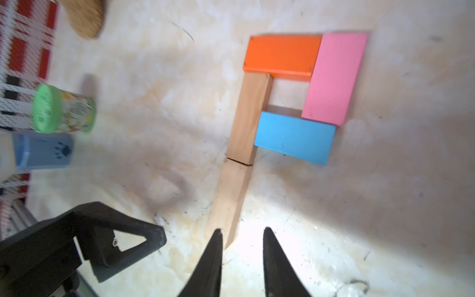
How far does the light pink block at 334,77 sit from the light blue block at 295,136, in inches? About 1.9 inches.
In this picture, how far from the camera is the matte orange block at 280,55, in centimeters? Around 13.7 centimeters.
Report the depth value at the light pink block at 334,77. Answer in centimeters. Close to 12.0 centimeters.
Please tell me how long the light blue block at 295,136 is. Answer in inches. Around 2.2 inches long.
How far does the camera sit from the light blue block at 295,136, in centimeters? Its depth is about 13.0 centimeters.
